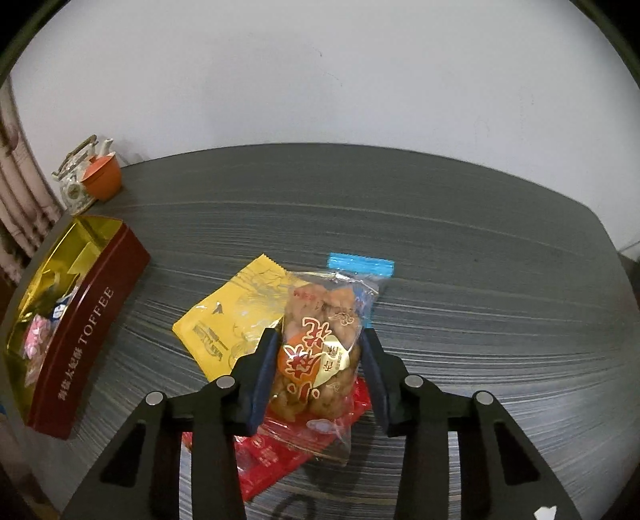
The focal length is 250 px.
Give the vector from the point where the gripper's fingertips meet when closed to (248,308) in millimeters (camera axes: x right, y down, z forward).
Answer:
(-43, -14, 17)

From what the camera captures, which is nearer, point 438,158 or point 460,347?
point 460,347

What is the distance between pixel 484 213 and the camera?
0.717ft

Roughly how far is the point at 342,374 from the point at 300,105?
1.082ft

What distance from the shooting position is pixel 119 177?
320mm

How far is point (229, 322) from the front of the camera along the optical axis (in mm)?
138

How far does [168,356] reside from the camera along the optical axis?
0.498ft

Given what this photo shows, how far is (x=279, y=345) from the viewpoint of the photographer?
0.349 feet

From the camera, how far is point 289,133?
0.32 m

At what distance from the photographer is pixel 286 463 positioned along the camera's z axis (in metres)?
0.10

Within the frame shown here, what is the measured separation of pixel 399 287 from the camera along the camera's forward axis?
0.574 feet

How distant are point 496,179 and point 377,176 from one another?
0.18 m

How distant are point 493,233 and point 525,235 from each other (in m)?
0.05

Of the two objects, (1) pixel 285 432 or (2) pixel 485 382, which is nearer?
(1) pixel 285 432

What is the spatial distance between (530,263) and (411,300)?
5.77 inches

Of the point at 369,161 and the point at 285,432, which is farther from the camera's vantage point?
the point at 369,161

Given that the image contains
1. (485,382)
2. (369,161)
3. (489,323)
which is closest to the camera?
(485,382)

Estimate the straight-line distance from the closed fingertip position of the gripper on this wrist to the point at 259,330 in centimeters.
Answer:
3.6

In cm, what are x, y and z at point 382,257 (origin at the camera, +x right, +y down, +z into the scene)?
(5.2, -1.1, 19.3)

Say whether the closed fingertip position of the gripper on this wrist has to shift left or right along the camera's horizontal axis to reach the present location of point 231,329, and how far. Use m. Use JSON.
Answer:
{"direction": "left", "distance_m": 0.052}

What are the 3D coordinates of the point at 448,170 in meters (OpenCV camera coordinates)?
(0.169, -0.131, 0.269)

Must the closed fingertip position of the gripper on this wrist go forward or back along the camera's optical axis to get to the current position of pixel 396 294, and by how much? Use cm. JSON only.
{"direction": "forward", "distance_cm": 4.2}

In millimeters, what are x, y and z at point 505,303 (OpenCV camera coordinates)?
(153, 25, 157)

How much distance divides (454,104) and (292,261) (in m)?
0.29

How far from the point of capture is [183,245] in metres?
0.22

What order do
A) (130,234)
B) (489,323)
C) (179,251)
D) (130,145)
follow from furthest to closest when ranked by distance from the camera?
1. (130,145)
2. (179,251)
3. (130,234)
4. (489,323)
